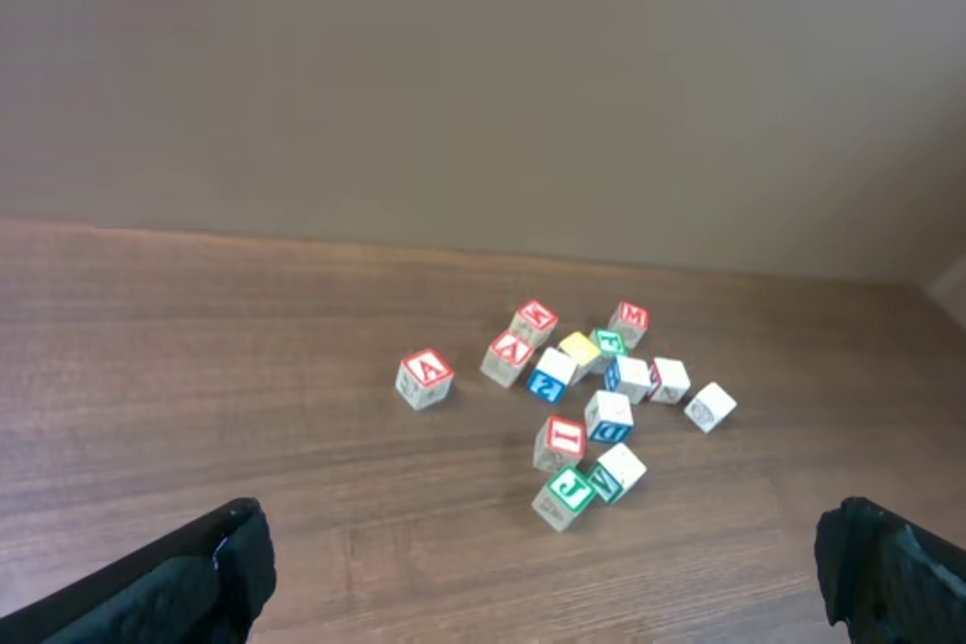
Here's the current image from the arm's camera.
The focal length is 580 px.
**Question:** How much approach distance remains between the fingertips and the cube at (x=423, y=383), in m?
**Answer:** About 0.30 m.

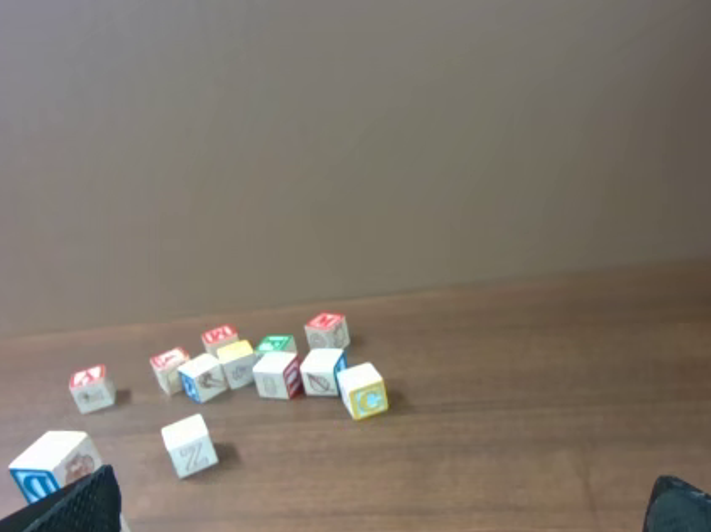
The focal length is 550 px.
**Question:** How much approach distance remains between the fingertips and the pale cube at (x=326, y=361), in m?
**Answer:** About 0.33 m.

